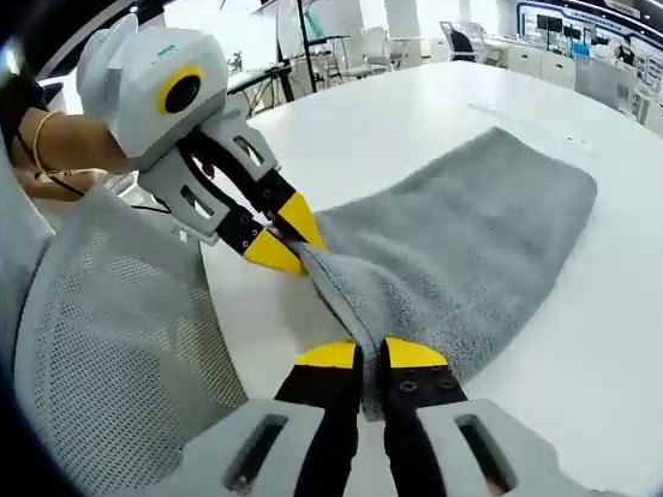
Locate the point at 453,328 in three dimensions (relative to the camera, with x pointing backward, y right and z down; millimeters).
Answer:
(-146, 77, 54)

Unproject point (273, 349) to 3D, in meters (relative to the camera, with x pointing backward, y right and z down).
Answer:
(-0.194, -0.049, 0.083)

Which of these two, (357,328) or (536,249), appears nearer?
(357,328)

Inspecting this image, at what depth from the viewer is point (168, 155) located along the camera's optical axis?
127mm

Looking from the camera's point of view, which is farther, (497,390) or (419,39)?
(419,39)

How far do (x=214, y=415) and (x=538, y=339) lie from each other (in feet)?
0.823

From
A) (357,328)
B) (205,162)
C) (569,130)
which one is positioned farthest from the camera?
(569,130)

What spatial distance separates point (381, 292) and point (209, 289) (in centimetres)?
20.0

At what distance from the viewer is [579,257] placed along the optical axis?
0.158 metres

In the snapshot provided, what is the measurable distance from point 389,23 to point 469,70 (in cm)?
366.2

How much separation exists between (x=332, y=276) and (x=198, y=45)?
147 mm

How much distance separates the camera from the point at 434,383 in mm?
71

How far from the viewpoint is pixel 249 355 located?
19.4 centimetres

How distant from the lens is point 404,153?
0.334 meters

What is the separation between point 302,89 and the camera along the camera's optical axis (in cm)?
218.1

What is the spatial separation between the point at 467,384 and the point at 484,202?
171 millimetres

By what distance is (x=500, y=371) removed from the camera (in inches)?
5.28

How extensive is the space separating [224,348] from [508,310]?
232 mm

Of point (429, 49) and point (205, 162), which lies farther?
point (429, 49)

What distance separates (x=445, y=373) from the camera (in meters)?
0.075

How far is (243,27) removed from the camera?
696 millimetres

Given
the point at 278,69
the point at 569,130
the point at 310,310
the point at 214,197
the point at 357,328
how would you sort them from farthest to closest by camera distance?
1. the point at 278,69
2. the point at 569,130
3. the point at 310,310
4. the point at 214,197
5. the point at 357,328

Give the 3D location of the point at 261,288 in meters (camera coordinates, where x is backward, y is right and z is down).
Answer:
(-0.237, -0.068, 0.039)
